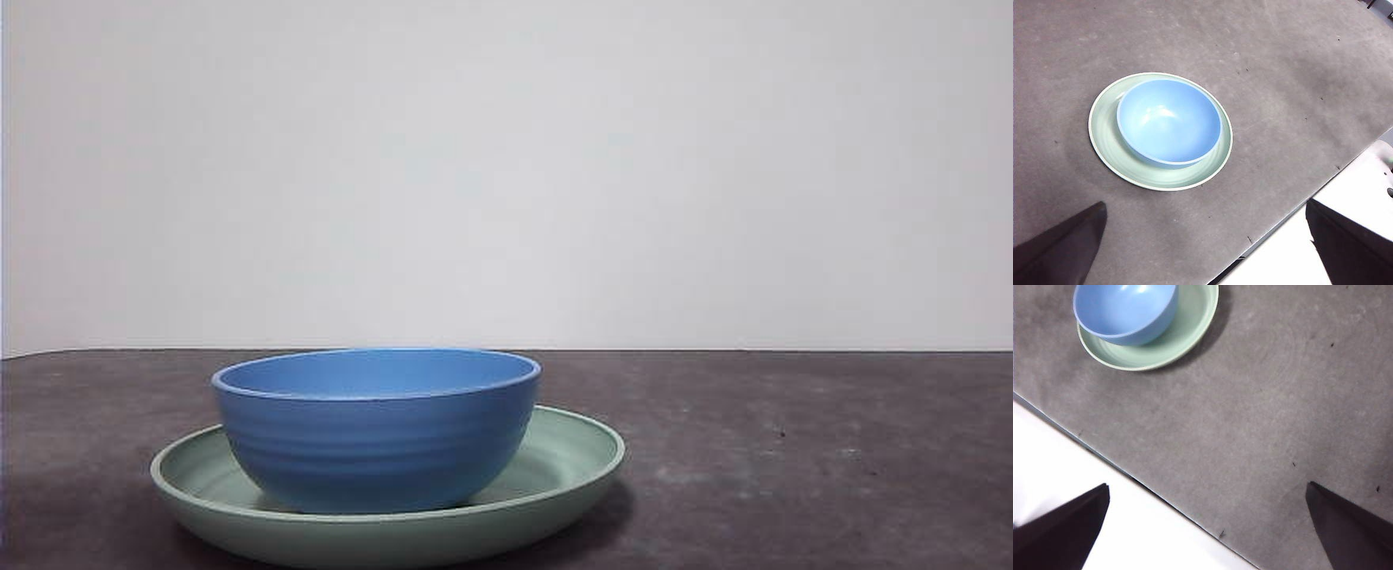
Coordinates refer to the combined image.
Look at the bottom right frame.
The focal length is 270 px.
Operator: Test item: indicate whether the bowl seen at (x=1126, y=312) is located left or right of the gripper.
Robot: left
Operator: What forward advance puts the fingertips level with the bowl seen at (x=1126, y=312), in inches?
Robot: 12.3 in
